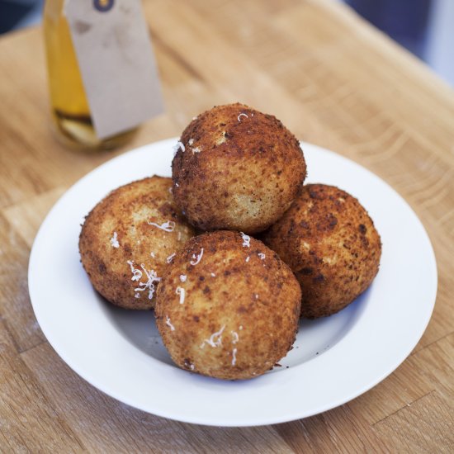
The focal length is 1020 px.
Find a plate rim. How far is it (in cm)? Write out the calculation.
Position in the image: (200, 418)
Opposite edges: (28, 276), (427, 323)
Span in the image = √((427 − 28)² + (323 − 276)²) = 402 px
Actual span ≈ 19.4 cm
Distance = focal length × actual span / span in the image = 1020 × 19.4 / 402 = 49.2 cm
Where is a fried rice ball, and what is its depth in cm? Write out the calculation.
Position in the image: (227, 306)
Opposite edges: (212, 232), (242, 377)
Span in the image = √((242 − 212)² + (377 − 232)²) = 148 px
Actual span ≈ 7.2 cm
Distance = focal length × actual span / span in the image = 1020 × 7.2 / 148 = 49.6 cm
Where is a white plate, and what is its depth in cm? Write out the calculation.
Position in the image: (315, 350)
Opposite edges: (35, 310), (431, 310)
Span in the image = 431 − 35 = 396 px
Actual span ≈ 20.8 cm
Distance = focal length × actual span / span in the image = 1020 × 20.8 / 396 = 53.6 cm
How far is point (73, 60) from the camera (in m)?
0.67
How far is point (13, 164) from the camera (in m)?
0.70
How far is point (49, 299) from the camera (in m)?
0.54
